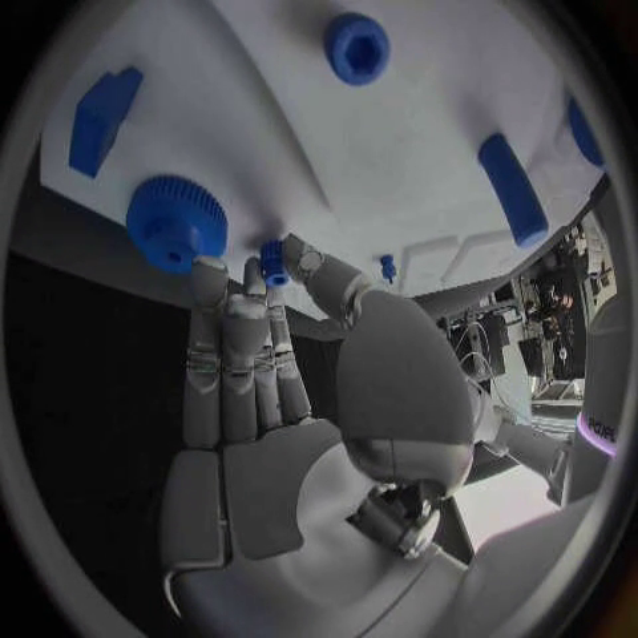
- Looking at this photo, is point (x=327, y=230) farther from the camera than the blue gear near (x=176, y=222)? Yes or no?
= Yes
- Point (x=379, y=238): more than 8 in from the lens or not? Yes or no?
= No
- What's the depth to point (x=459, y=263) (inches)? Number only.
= 6.3
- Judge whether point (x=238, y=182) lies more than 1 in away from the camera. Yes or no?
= Yes
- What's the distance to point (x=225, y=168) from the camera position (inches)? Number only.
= 2.6
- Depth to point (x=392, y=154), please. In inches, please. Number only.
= 2.5
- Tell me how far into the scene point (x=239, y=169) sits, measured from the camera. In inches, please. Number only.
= 2.7
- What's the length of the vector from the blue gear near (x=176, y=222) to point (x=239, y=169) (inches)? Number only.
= 1.5
